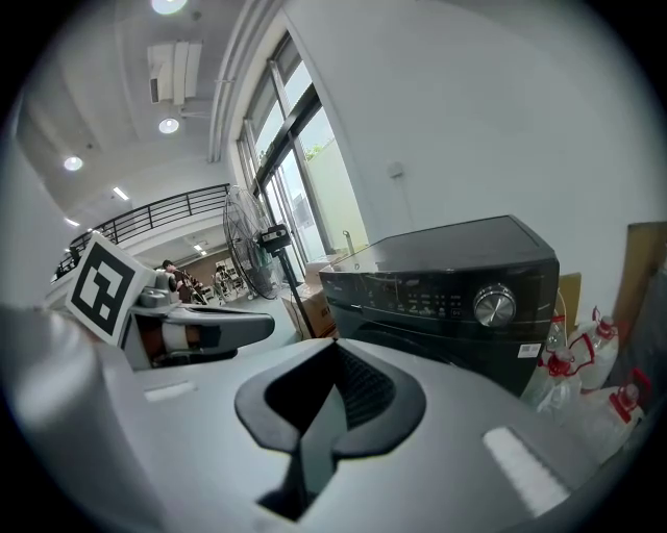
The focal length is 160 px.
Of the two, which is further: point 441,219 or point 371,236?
point 371,236

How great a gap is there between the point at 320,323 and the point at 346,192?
52.35 inches

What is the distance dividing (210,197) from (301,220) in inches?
134.32

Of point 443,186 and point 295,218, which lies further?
point 295,218

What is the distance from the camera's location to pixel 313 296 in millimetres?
1364

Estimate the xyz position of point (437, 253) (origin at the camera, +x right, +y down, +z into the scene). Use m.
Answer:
(0.215, -0.019, 0.301)

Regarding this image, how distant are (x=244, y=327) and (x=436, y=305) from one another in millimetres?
290

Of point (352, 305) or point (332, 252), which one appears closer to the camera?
point (352, 305)

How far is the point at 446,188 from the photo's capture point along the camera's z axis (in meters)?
0.718

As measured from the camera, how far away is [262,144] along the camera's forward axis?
2.526 m

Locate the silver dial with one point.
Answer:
(494, 305)

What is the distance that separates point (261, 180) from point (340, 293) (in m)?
3.380

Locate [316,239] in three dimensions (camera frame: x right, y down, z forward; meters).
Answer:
(-0.287, -0.334, 2.288)

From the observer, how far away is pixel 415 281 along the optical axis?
0.268m

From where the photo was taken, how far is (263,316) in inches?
6.04

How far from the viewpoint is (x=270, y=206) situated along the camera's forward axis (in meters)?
3.052

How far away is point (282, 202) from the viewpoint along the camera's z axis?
2607mm

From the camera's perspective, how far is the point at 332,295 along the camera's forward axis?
513mm
